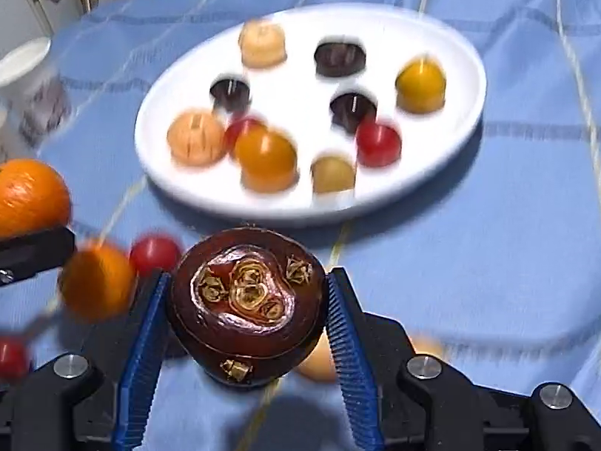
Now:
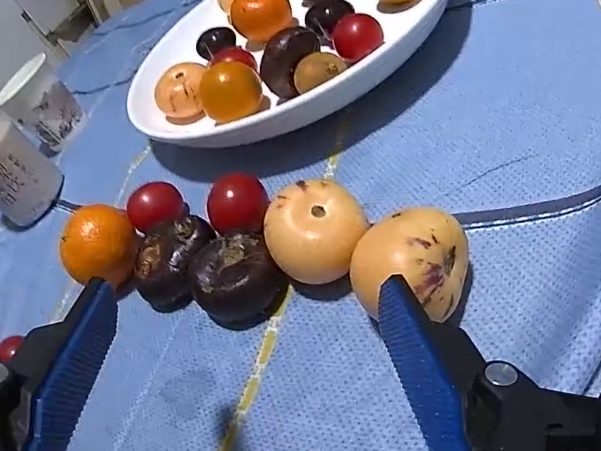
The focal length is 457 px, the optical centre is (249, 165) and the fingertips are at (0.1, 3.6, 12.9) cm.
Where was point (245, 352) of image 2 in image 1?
[236, 418]
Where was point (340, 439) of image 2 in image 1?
out of view
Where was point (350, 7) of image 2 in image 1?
[373, 106]
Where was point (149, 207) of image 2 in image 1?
[155, 260]
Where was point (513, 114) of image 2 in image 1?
[500, 255]
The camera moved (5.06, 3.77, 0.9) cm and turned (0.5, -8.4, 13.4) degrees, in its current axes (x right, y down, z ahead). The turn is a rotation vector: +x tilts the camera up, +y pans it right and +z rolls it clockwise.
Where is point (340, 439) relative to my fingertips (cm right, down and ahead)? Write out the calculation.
Match in image 1: out of view, so can't triangulate
Depth: about 13.0 cm
Right of the camera: about 3.0 cm
Down from the camera: about 9.1 cm
Offset = (right, down, depth) - fingertips = (3.0, 9.1, 13.0) - (0.1, 3.6, 12.9) = (2.9, 5.5, 0.1) cm
Is that point where the fingertips would close? no
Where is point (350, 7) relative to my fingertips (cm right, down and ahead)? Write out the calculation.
Match in image 1: (373, 106)
Lens distortion: small
Without the rotation = (373, 106) rotated by (-0.5, 8.4, -13.4) degrees = (430, 71)
Disparity in x = 430 - 350 = 80 px
Pixels from centre = 430 - 249 = 181 px
Depth = (focal length * move right - pixels from centre * move ahead) / disparity = (457 * 5.06 - 181 * 0.9) / 80 = (2312.42 - 162.9) / 80 = 2149.52 / 80 = 26.9 cm
Right of the camera: about 6.3 cm
Down from the camera: about -9.9 cm
Offset = (right, down, depth) - fingertips = (6.3, -9.9, 26.9) - (0.1, 3.6, 12.9) = (6.2, -13.5, 14.0) cm
Is that point where the fingertips would close? no
